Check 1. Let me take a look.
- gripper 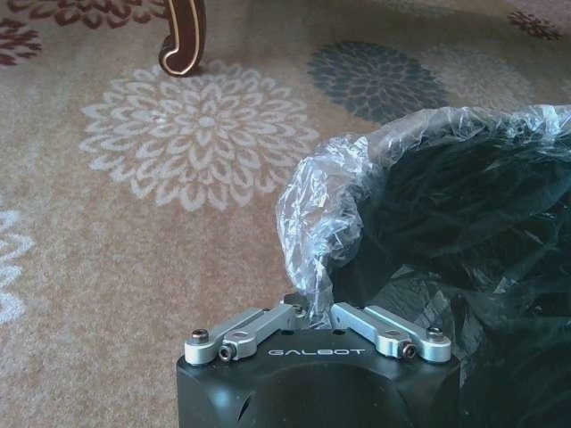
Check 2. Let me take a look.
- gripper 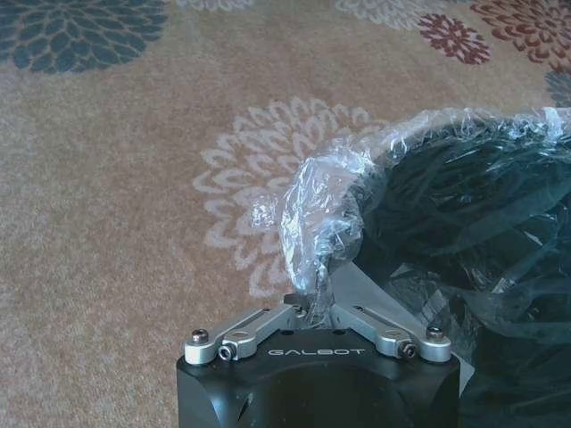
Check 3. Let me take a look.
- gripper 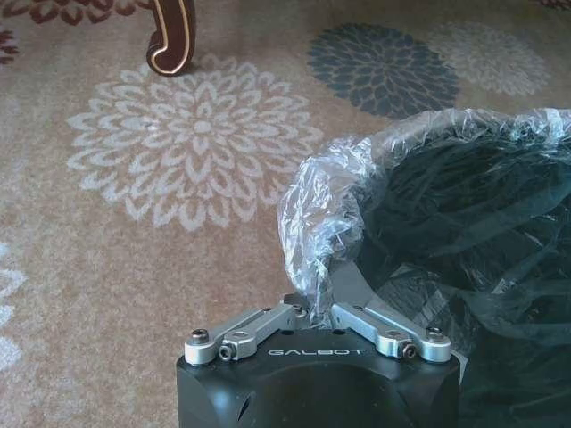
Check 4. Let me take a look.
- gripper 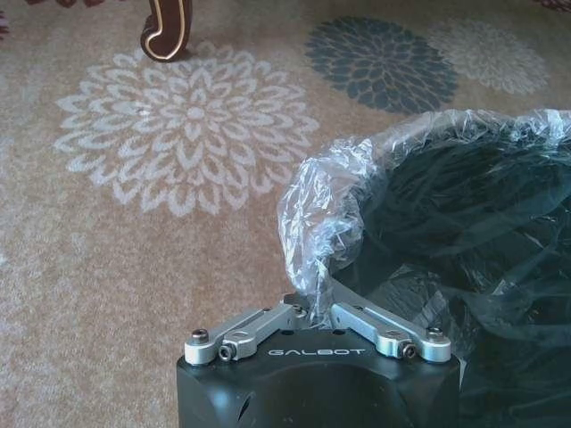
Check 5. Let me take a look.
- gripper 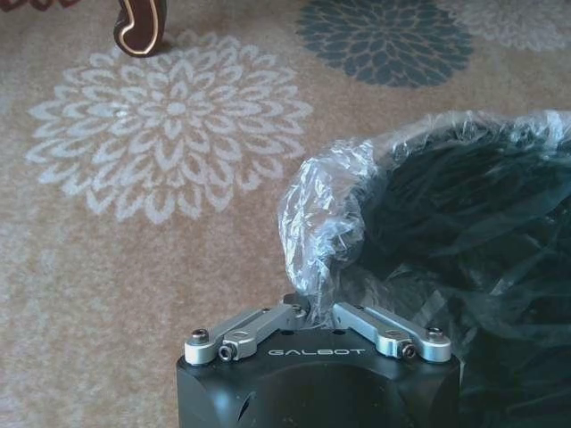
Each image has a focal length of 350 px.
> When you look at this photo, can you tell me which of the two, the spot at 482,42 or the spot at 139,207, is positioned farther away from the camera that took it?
the spot at 482,42
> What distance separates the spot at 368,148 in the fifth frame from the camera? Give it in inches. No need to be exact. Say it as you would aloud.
seven inches
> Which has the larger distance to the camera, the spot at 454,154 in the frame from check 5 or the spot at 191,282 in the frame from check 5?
the spot at 191,282 in the frame from check 5
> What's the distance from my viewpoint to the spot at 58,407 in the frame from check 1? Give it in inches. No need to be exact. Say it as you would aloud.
sixteen inches
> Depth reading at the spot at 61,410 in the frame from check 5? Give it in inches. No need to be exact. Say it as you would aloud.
fourteen inches
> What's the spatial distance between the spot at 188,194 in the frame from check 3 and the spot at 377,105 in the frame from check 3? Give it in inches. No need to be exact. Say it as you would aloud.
eighteen inches
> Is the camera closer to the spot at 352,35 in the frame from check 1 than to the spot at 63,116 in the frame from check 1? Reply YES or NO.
NO
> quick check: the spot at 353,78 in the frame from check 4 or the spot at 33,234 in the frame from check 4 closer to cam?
the spot at 33,234 in the frame from check 4
